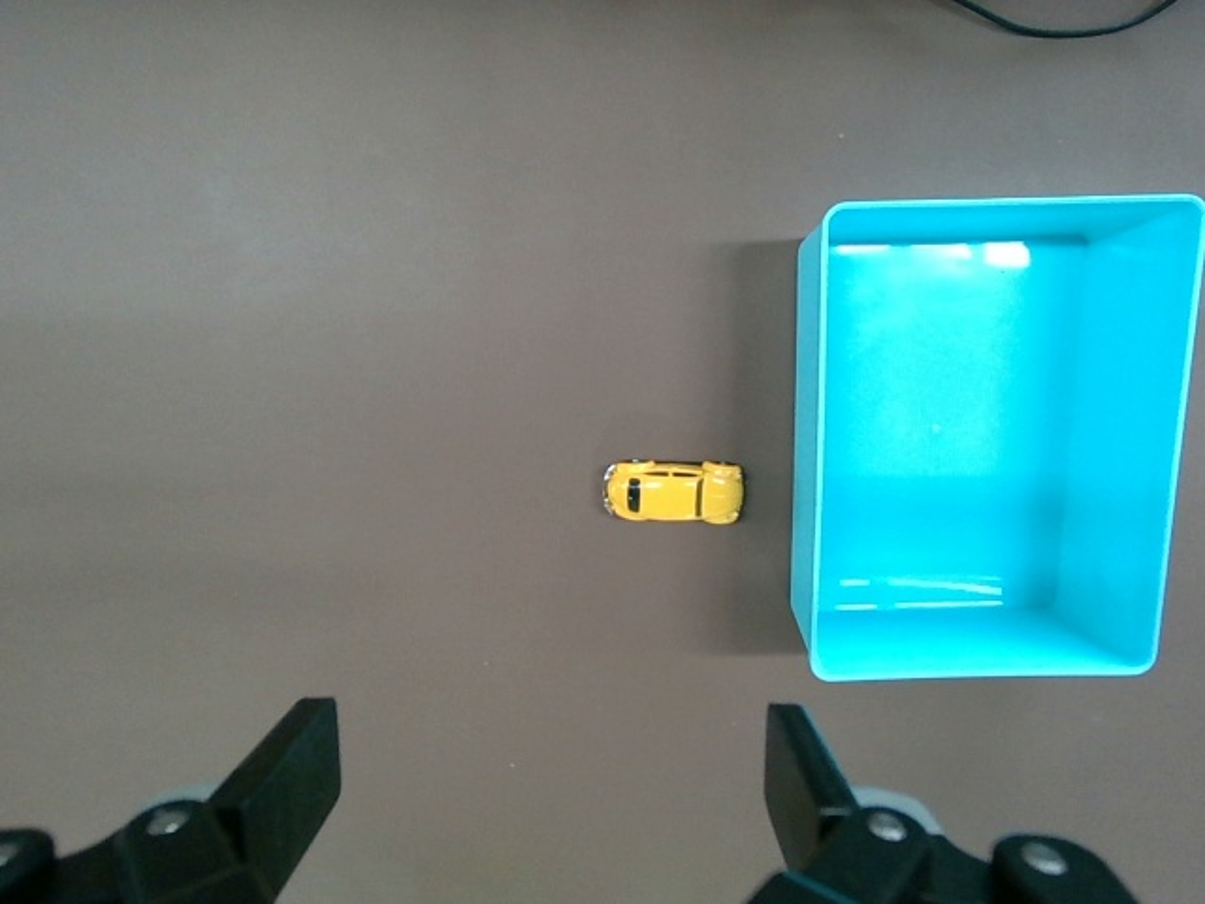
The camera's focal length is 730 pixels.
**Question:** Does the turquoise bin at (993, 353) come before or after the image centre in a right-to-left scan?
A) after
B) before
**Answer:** B

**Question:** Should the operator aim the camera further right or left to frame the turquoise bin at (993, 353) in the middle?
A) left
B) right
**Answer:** B

